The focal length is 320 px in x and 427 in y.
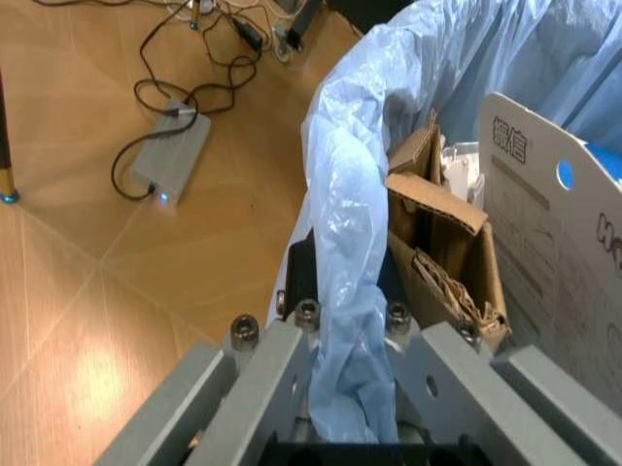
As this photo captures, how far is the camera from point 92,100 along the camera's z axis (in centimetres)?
92.8

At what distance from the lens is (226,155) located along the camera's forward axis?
1052 millimetres

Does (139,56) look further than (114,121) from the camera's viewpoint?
Yes

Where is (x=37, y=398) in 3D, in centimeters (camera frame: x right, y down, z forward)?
(-55.0, 25.0, 63.5)

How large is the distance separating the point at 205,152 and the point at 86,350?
0.533m

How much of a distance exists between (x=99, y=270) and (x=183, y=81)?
57.4cm

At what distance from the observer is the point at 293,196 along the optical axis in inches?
43.48

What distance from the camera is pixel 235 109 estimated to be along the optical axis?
45.14 inches

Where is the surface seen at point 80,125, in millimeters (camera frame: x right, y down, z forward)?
(-647, -228, 885)

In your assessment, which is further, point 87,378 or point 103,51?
point 103,51

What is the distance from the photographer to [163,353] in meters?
0.760

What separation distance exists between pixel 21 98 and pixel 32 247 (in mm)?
345

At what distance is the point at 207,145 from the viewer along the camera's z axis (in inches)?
40.81

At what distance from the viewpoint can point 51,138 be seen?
83.9 cm

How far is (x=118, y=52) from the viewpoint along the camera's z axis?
102.9 centimetres

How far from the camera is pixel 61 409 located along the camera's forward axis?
645mm

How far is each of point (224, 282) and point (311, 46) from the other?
3.297 ft

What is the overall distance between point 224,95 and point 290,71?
1.113 ft

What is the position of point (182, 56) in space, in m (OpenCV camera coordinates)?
(-0.459, -0.479, 1.135)

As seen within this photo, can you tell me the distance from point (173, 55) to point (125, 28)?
161 millimetres

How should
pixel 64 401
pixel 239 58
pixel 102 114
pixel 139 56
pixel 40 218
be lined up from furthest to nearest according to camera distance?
pixel 239 58 > pixel 139 56 > pixel 102 114 > pixel 40 218 > pixel 64 401

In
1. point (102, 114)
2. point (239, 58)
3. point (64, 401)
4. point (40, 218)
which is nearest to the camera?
point (64, 401)

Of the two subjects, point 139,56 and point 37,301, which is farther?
point 139,56
